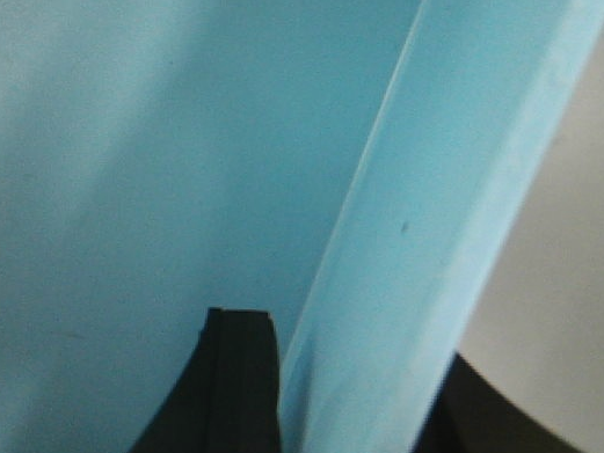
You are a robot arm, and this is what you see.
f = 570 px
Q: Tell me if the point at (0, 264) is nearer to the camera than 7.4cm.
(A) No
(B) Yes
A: (A)
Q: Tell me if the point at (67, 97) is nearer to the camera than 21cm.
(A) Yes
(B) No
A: (A)
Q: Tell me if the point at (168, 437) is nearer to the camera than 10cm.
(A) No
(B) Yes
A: (B)
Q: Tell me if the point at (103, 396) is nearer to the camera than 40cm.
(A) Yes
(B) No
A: (A)
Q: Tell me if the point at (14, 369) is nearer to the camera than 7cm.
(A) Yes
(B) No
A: (B)
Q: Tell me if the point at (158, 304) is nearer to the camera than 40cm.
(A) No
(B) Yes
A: (B)
